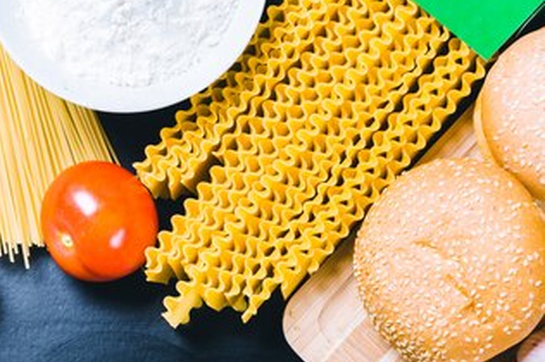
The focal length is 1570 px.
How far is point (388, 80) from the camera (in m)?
0.785
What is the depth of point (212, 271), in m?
0.793
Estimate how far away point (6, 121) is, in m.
0.829
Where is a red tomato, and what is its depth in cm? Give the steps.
Location: (99, 221)
Endpoints: (76, 166), (121, 276)
Span in the image = sqrt((121 - 76)**2 + (276 - 166)**2) = 119 px
True span ~ 6.0 cm
Depth = focal length * true span / span in the image = 1570 * 6.0 / 119 = 79.2 cm
